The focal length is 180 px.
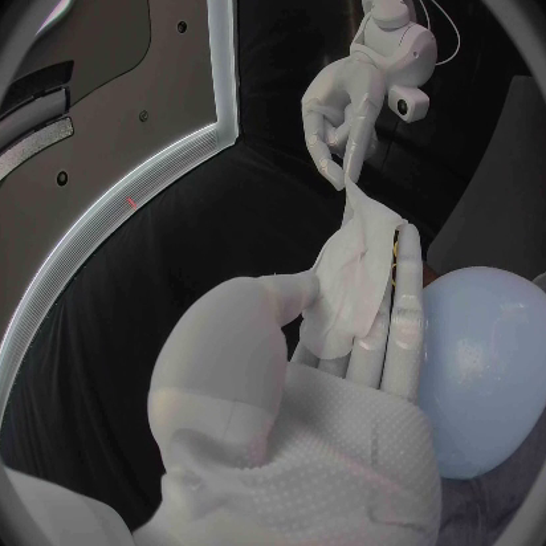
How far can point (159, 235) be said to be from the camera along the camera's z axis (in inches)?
38.95

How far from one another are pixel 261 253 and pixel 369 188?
0.810 m

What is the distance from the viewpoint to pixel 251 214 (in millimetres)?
1054

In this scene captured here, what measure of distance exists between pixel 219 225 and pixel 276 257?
14.96 inches

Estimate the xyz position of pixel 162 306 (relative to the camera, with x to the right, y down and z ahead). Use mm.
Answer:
(-550, 130, 788)

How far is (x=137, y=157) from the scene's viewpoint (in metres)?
0.929

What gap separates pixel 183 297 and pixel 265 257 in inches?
17.37

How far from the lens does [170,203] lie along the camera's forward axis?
43.84 inches

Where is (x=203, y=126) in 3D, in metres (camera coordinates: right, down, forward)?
(-0.541, -0.916, 1.172)

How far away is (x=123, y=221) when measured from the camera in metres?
1.046

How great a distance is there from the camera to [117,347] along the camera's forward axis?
2.218ft

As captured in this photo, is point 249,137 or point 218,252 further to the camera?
point 249,137

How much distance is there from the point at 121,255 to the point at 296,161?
1.337 m

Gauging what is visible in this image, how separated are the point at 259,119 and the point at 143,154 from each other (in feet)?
2.917

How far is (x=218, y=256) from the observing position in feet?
3.015

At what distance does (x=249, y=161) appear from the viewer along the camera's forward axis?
1320 mm

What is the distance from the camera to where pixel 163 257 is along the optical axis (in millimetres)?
916

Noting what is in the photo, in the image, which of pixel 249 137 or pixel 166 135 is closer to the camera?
pixel 166 135

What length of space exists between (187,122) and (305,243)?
1111 millimetres

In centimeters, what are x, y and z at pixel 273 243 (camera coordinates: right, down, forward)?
(0.3, -12.8, 95.5)
